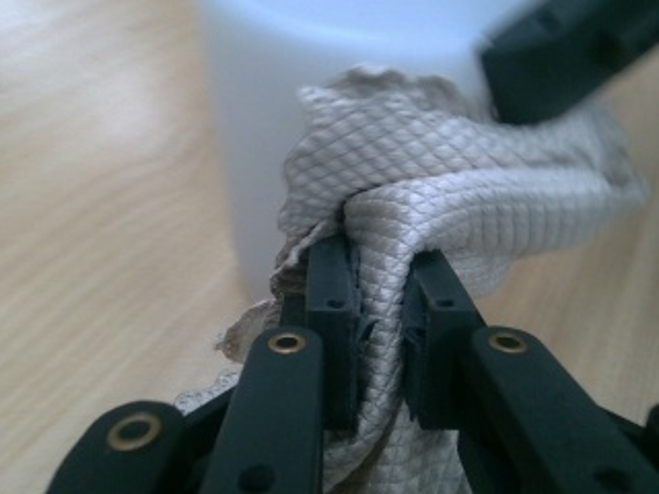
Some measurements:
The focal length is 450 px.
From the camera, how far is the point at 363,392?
about 8.6 centimetres
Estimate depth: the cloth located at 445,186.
about 8.8 centimetres
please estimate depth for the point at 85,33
about 28.8 centimetres
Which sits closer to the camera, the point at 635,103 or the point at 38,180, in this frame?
the point at 38,180
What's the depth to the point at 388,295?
about 9.0 centimetres
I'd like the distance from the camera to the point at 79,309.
about 17.4 centimetres
